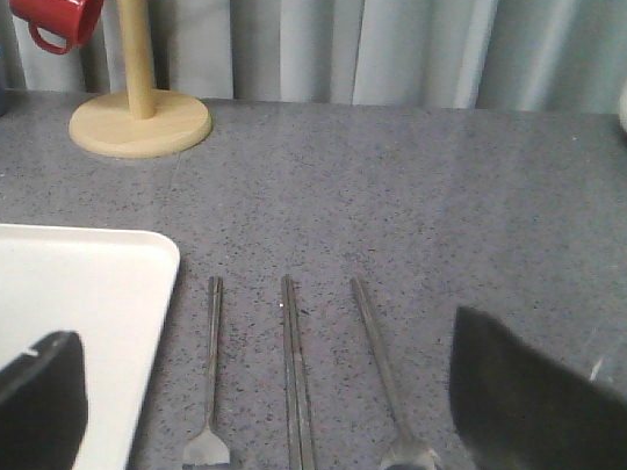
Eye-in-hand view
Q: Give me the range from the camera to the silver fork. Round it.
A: 30 centimeters.
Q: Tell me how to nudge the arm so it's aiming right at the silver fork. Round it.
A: Left 3 centimeters and down 15 centimeters.
